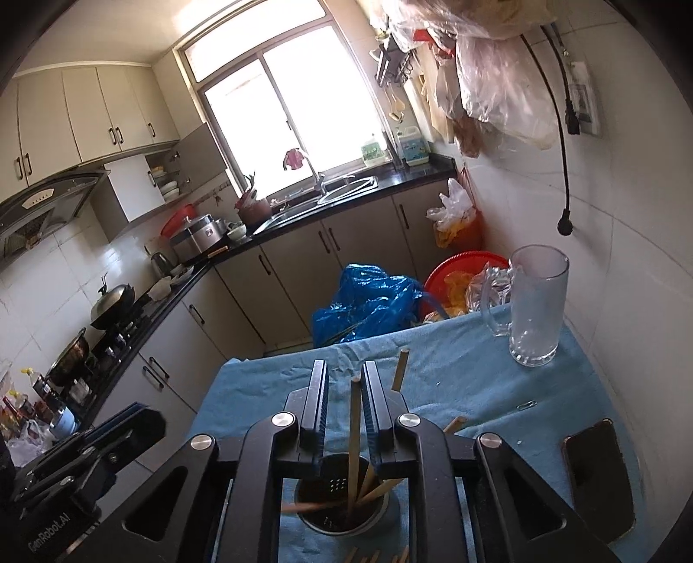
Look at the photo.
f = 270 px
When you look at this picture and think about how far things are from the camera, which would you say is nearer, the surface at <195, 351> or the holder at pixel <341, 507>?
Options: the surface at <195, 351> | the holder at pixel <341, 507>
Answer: the holder at pixel <341, 507>
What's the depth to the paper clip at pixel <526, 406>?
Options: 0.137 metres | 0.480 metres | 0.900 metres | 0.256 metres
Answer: 0.256 metres
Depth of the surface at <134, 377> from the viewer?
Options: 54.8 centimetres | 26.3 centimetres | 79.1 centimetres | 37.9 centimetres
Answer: 79.1 centimetres
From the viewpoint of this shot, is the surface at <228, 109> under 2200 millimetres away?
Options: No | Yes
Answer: Yes
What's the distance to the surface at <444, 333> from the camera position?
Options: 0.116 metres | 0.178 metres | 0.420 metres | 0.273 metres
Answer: 0.420 metres
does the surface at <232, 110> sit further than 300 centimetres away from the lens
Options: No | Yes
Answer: No
